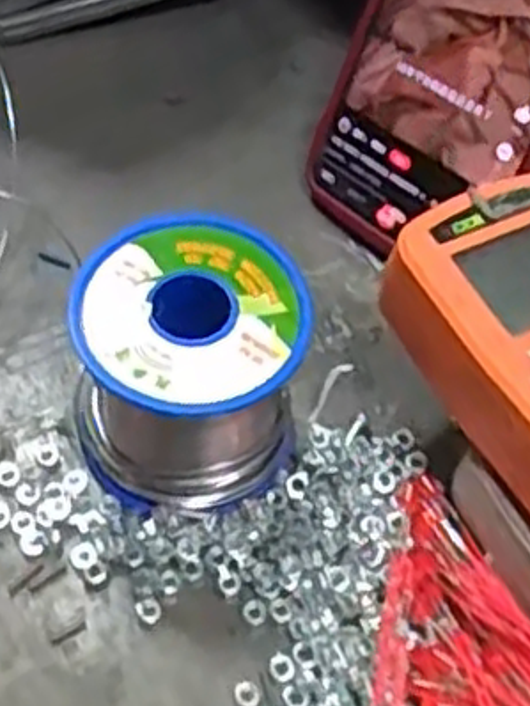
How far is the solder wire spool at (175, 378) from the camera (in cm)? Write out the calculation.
Opposite edges: (191, 211), (189, 510)
Physical size: about 8.9 cm
Apparent size = sqrt((191 - 189)^2 + (510 - 211)^2) = 299 px
Focal length: about 1060 px
Distance from the camera = focal length * physical size / apparent size = 1060 * 8.9 / 299 = 31.6 cm
